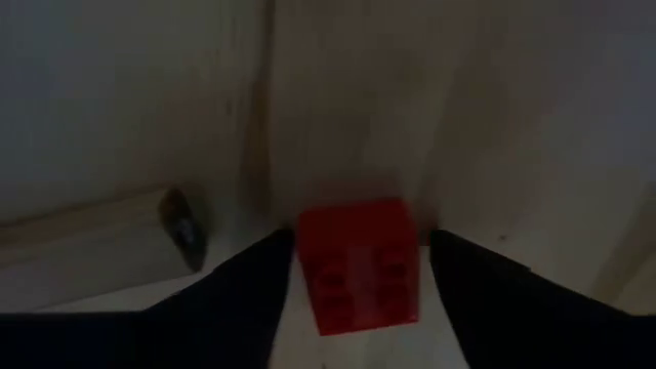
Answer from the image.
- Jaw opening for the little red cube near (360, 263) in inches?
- 1.2 inches
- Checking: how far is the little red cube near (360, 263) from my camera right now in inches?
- 3.4 inches
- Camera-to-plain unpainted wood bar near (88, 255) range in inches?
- 3.7 inches
